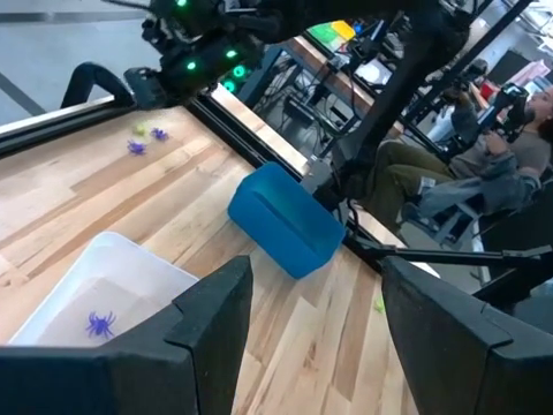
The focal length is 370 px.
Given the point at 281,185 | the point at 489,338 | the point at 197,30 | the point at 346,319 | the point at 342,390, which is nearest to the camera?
the point at 489,338

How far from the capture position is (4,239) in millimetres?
387

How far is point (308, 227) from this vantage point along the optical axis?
26.66 inches

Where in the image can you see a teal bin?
(285, 219)

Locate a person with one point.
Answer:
[533, 150]

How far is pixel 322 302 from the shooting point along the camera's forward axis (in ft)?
1.992

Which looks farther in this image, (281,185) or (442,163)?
(442,163)

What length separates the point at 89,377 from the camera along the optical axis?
0.035 m

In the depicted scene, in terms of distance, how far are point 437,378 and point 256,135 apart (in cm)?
75.1

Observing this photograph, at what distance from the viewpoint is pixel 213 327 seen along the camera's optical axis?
67 millimetres

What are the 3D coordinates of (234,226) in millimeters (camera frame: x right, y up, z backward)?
(-67, -31, -603)

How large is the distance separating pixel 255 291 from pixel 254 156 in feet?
1.000

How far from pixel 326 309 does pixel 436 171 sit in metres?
1.500

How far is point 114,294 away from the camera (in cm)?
41.4

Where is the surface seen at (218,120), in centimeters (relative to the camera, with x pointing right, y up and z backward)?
(-11.6, 17.5, -75.5)

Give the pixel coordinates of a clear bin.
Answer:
[89,301]

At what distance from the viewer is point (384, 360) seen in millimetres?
600

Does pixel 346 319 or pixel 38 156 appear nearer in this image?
pixel 38 156

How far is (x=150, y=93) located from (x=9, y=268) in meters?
0.249

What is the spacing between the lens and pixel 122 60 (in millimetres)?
2327
